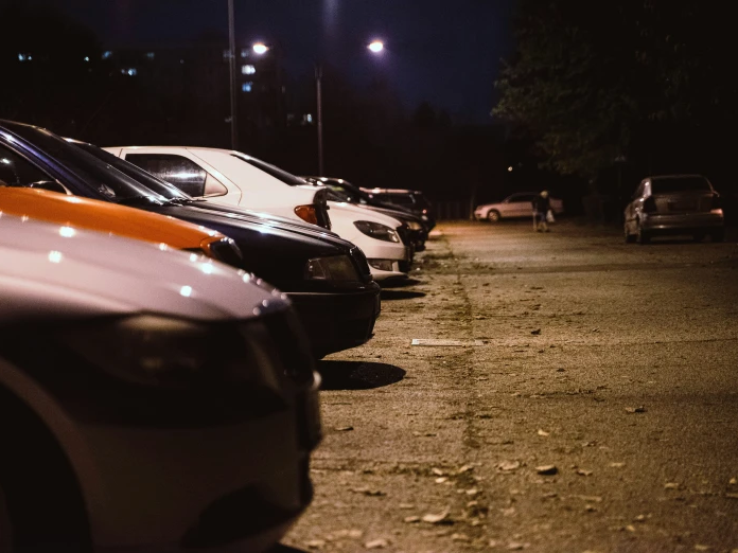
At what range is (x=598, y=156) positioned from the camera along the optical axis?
137 ft

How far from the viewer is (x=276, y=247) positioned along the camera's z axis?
7.19 meters

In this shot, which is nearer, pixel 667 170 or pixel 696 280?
pixel 696 280

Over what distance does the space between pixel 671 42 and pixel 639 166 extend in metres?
19.0

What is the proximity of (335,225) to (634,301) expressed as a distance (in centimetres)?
409

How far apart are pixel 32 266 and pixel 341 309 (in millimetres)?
4137

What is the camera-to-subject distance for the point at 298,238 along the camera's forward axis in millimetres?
7384

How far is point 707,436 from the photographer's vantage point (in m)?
6.02

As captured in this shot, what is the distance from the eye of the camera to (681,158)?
4227cm

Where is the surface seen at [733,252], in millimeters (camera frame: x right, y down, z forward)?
(7600, -498, 22929)

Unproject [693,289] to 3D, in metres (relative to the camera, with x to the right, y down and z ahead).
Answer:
(4.39, 0.18, 14.83)

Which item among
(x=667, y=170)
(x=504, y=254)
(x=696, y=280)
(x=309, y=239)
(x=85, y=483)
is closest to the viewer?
(x=85, y=483)

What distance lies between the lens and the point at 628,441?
5.94 m

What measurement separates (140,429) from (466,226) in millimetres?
57110

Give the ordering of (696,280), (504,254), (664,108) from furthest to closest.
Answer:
1. (664,108)
2. (504,254)
3. (696,280)

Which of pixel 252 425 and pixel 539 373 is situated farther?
pixel 539 373

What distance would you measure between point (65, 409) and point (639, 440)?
379cm

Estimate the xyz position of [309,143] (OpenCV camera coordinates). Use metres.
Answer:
(-4.21, -9.36, 76.75)

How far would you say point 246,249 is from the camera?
23.4 feet

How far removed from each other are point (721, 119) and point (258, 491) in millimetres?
29681

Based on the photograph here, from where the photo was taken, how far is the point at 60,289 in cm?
314

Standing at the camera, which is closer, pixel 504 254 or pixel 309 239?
pixel 309 239

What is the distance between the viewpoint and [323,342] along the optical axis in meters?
7.20
